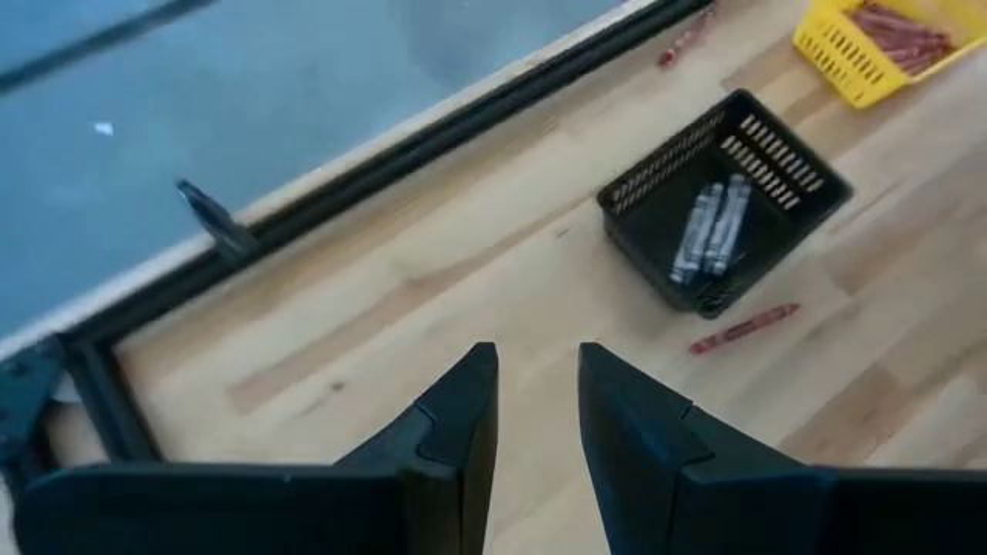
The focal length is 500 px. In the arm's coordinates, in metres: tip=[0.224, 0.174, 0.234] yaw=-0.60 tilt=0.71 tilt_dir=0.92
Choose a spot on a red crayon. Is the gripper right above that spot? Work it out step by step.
Red crayon: pixel (779, 313)
Where the gripper would land: (499, 439)
Offset right in the picture ≈ 0.212 m
Offset up in the picture ≈ 0.090 m
Picture right, in the arm's axes = (cos(yaw), sin(yaw)) = (cos(-0.60), sin(-0.60)) = (0.825, -0.565)
Picture up, in the arm's axes = (-sin(yaw), cos(yaw)) = (0.565, 0.825)
Move = offset right · picture right + offset up · picture up = 0.212 · (0.825, -0.565) + 0.090 · (0.565, 0.825) = (0.226, -0.046) m
Target = tip + move = (0.224, 0.174) + (0.226, -0.046) = (0.450, 0.128) m
Length of the move = √(0.226² + (-0.046)²) = 0.231 m
Lined up (within 0.02 m)? 0.231 ≥ 0.02, so no
